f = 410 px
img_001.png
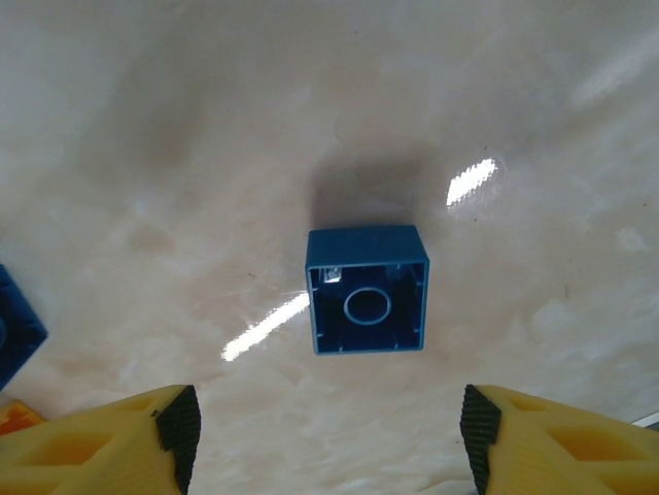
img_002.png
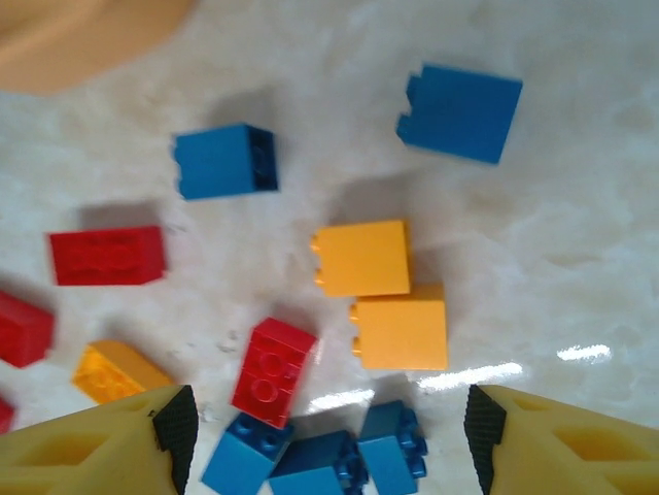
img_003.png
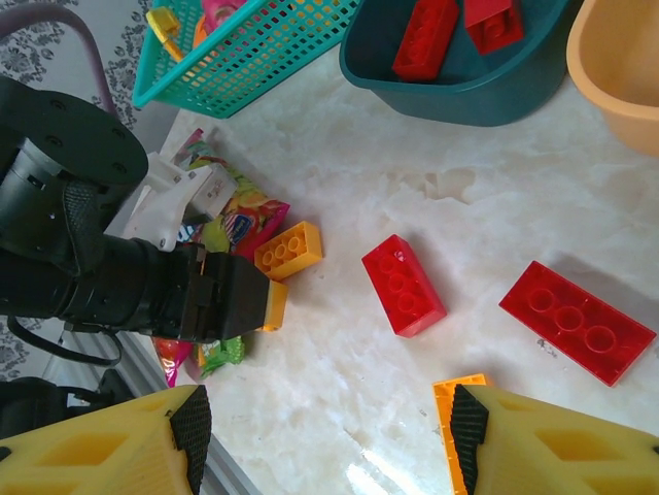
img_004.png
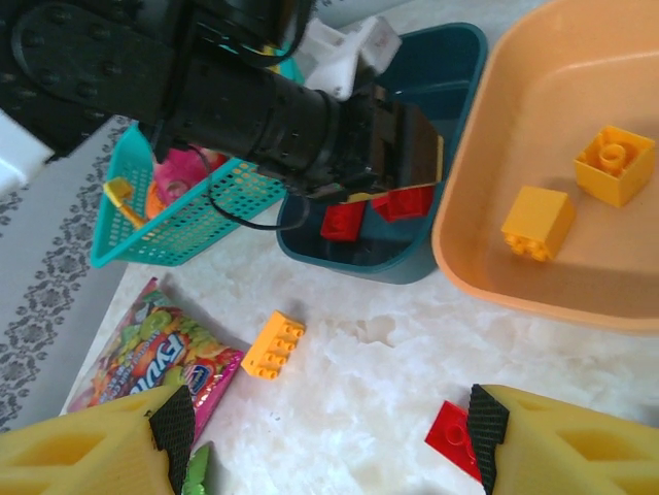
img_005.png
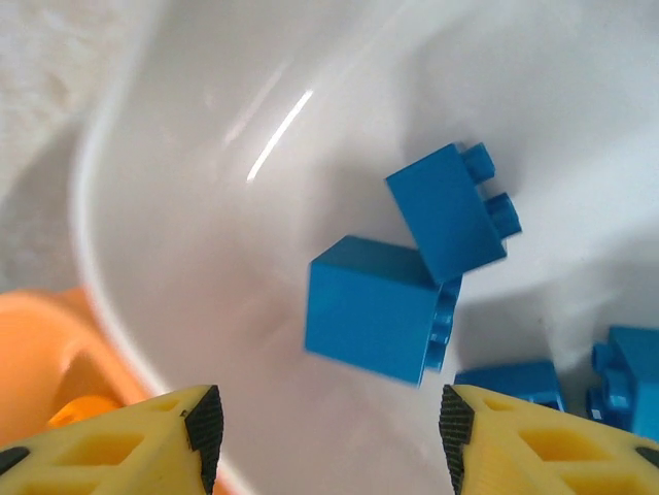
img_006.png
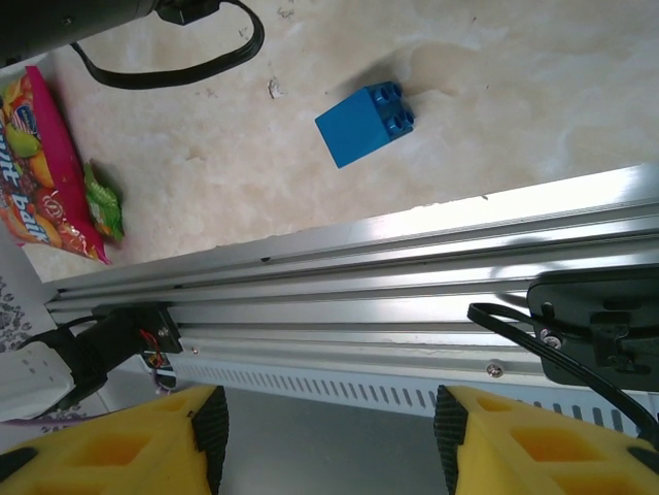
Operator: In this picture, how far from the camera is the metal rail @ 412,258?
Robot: 28.3 centimetres
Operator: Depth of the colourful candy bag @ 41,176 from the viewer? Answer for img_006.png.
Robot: 43.3 centimetres
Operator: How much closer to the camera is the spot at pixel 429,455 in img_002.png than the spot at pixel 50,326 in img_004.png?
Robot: 44.2 centimetres
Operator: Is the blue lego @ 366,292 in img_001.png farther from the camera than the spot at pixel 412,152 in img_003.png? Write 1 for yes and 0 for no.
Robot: 0
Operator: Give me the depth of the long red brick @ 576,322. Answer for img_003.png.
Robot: 20.2 centimetres
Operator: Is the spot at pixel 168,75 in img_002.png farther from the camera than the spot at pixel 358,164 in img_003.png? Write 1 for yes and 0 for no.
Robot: 0
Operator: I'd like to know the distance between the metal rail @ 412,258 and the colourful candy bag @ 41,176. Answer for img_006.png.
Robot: 40.8 centimetres
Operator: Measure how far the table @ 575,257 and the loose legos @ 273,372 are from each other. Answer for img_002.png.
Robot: 15.4 centimetres
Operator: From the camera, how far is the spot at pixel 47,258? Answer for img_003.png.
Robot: 19.2 centimetres
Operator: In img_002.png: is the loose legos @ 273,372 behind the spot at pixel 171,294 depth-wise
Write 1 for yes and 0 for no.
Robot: 0
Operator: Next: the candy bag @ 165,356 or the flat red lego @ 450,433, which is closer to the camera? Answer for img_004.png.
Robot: the flat red lego
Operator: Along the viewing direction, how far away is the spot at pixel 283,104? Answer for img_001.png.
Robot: 10.6 centimetres
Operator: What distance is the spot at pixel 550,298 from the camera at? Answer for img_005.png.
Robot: 12.8 centimetres
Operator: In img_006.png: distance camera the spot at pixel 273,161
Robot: 30.3 centimetres
